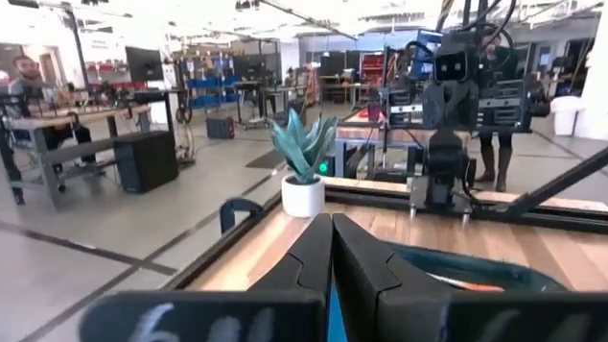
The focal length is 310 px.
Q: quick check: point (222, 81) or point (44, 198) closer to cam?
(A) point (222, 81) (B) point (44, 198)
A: (B) point (44, 198)
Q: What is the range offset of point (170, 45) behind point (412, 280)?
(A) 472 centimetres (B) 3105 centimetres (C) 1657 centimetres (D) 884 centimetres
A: (A) 472 centimetres
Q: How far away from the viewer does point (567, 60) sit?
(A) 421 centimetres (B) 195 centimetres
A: (A) 421 centimetres
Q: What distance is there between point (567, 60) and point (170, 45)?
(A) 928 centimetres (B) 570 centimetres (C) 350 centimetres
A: (B) 570 centimetres
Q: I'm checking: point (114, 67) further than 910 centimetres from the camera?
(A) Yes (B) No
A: (B) No
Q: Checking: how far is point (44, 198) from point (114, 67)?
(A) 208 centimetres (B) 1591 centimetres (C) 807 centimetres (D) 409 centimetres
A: (A) 208 centimetres
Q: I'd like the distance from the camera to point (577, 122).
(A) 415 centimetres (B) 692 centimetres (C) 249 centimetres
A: (A) 415 centimetres
